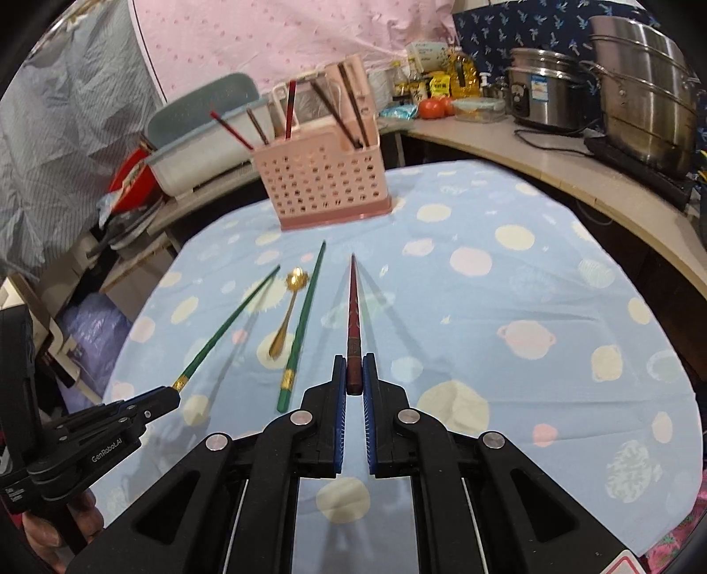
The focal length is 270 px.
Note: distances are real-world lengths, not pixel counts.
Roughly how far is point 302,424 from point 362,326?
17.7cm

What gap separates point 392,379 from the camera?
201 millimetres

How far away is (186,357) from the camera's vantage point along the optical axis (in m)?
0.269

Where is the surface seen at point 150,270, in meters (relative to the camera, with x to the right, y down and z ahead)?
(-0.645, -0.082, 0.681)

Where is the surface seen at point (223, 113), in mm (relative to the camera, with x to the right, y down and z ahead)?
(-461, -640, 711)

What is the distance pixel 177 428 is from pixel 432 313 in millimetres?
268

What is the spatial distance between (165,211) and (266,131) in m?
0.379

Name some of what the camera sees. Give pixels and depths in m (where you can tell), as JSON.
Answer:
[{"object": "dark red chopstick", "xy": [354, 314]}, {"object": "pink utensil holder", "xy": [325, 181], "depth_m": 0.365}]

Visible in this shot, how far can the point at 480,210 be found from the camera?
343mm

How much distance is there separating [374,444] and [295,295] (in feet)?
0.819

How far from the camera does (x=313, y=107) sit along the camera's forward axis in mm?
750

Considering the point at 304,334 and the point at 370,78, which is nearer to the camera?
the point at 304,334

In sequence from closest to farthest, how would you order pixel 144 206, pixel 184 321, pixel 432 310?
pixel 432 310 < pixel 184 321 < pixel 144 206

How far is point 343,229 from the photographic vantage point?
0.384 m

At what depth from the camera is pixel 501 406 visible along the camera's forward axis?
0.528ft

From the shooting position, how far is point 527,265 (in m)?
0.250

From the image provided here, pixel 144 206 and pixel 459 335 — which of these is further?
pixel 144 206

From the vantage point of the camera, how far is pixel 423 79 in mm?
815
